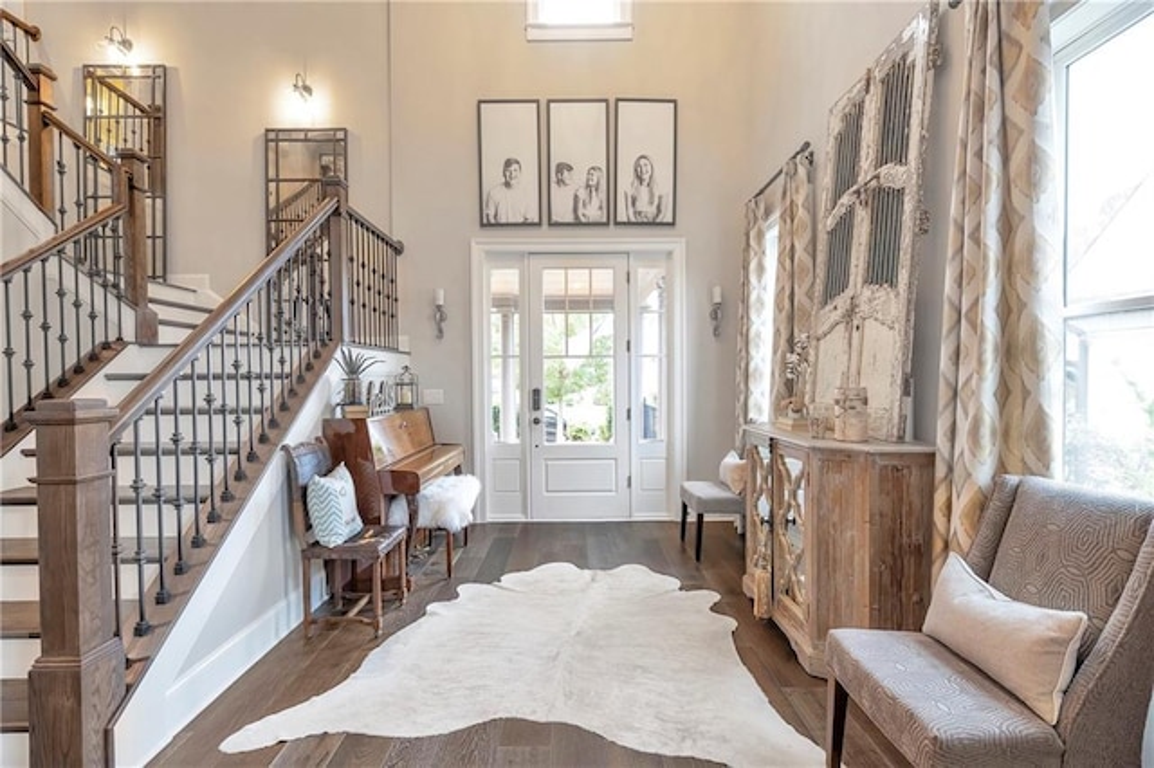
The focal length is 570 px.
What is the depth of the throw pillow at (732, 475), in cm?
399.7
